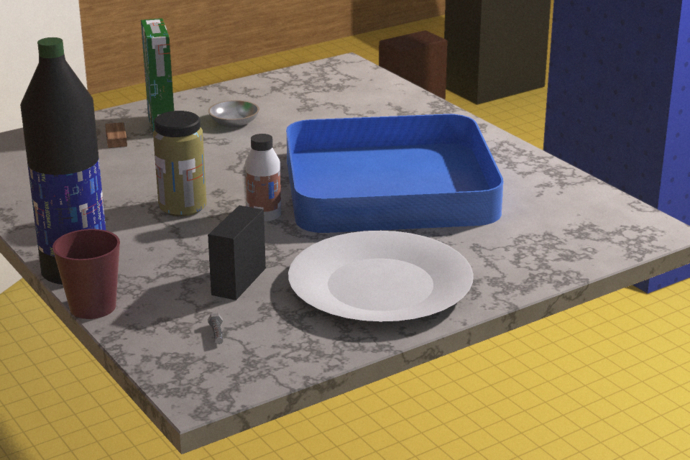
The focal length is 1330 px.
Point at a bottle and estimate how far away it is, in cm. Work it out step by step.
Position in the image: (263, 177)
Opposite edges: (246, 178), (280, 176)
Span in the image = sqrt((280 - 246)**2 + (178 - 176)**2) = 34 px
True span ~ 4.6 cm
Distance = focal length * true span / span in the image = 1330 * 4.6 / 34 = 179.9 cm
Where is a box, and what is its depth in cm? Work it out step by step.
Position in the image: (236, 252)
Opposite edges: (235, 208), (238, 297)
Span in the image = sqrt((238 - 235)**2 + (297 - 208)**2) = 89 px
True span ~ 11.4 cm
Distance = focal length * true span / span in the image = 1330 * 11.4 / 89 = 170.4 cm
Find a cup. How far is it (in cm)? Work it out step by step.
Position in the image: (90, 274)
Opposite edges: (86, 229), (86, 318)
Span in the image = 318 - 229 = 89 px
True span ~ 11.1 cm
Distance = focal length * true span / span in the image = 1330 * 11.1 / 89 = 165.9 cm
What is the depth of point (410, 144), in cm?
207.5
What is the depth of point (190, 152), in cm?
182.0
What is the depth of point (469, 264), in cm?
169.9
